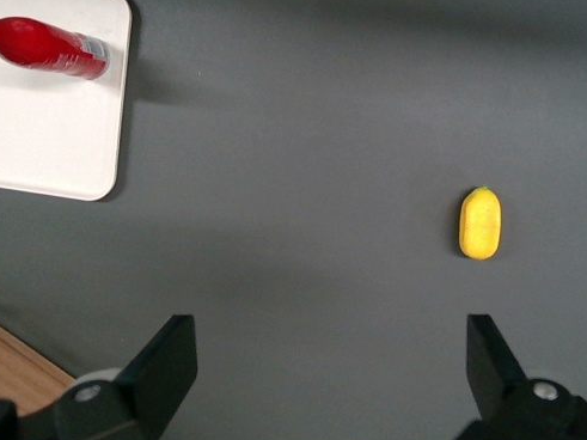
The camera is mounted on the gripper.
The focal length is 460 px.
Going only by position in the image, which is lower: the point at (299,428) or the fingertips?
The point at (299,428).
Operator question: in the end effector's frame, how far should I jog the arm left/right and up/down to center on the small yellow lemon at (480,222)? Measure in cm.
15.3 cm right; 6.2 cm down.
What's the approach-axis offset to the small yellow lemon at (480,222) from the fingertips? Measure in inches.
14.9 in.
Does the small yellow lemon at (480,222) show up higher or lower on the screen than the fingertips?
Higher.
